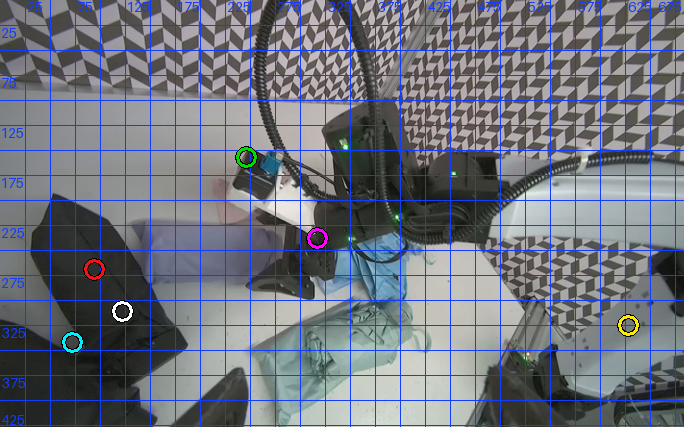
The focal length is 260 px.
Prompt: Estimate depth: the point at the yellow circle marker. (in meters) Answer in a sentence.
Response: In camera coordinates, the point at the yellow circle marker has a depth of 0.275 m.

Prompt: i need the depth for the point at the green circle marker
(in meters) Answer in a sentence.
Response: Relative to the camera, the point at the green circle marker sits at a depth of 0.244 m.

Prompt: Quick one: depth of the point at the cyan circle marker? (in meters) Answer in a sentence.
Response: Looking through the camera, the point at the cyan circle marker is about 0.259 m away.

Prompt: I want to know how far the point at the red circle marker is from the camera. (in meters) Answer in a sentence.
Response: Seen from the camera, the point at the red circle marker lies at a depth of 0.265 m.

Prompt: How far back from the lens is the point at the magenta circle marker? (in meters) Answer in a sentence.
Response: The depth of the point at the magenta circle marker is 0.289 m.

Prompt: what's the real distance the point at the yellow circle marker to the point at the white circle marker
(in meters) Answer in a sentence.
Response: A string stretched from the point at the yellow circle marker to the point at the white circle marker would measure 0.557 m.

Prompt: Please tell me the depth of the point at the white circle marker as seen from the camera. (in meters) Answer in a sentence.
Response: The point at the white circle marker lies at roughly 0.260 m from the camera.

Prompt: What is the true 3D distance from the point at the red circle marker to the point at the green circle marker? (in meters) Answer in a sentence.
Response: The segment joining the point at the red circle marker and the point at the green circle marker has a length of 0.189 m.

